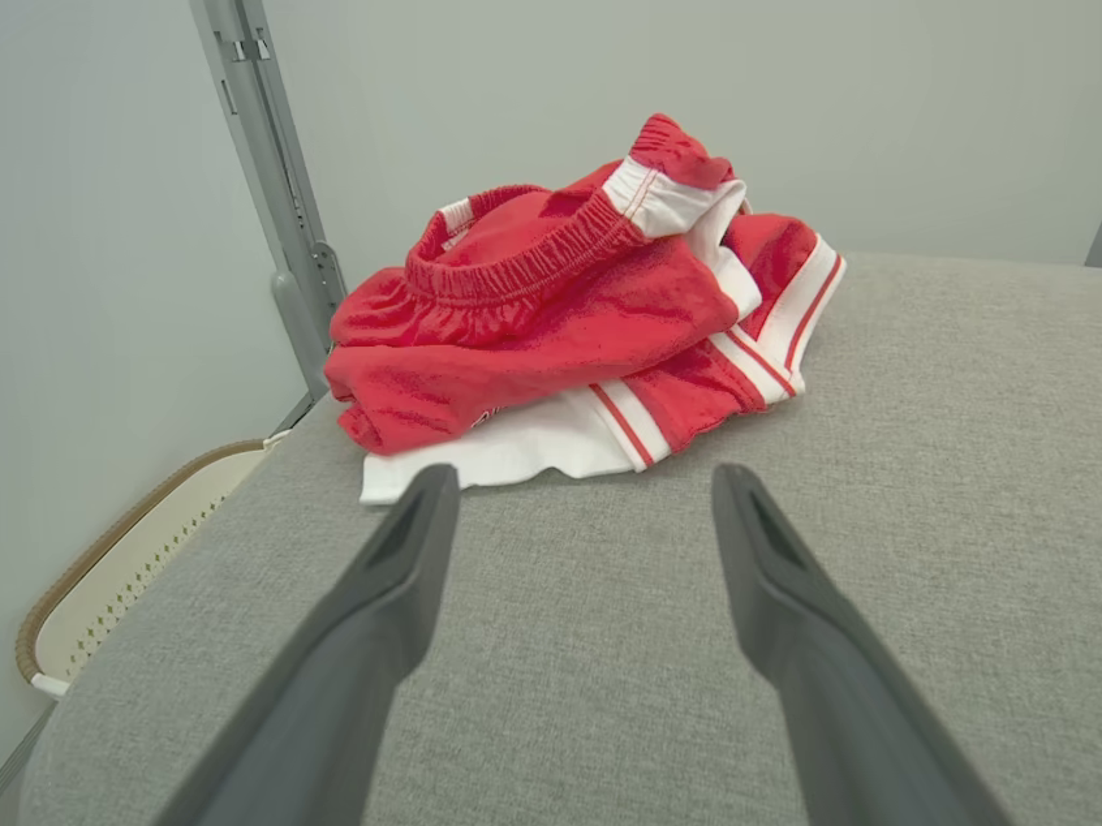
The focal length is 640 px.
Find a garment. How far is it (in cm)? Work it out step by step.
Pixel: (577, 308)
Opposite edges: (341, 427), (806, 224)
Apparent span = sqrt((806 - 341)^2 + (427 - 224)^2) = 507 px
Actual span ≈ 24.0 cm
Depth = focal length * actual span / apparent span = 640 * 24.0 / 507 = 30.3 cm
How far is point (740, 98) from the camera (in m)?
0.685
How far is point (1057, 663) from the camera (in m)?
0.197
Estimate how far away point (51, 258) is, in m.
0.508
